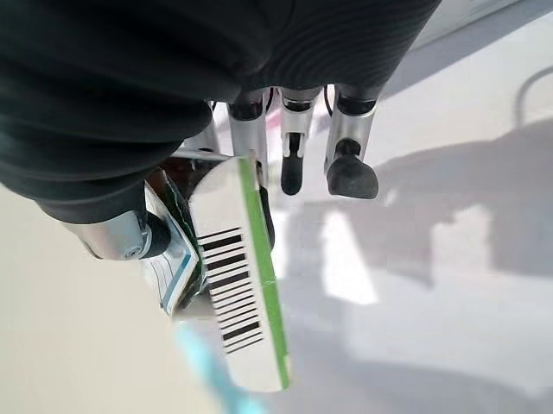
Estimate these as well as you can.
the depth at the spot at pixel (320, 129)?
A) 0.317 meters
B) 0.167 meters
A
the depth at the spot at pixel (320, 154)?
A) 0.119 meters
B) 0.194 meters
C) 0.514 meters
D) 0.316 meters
D
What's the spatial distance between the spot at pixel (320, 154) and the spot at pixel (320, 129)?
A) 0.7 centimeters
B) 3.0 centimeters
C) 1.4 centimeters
B
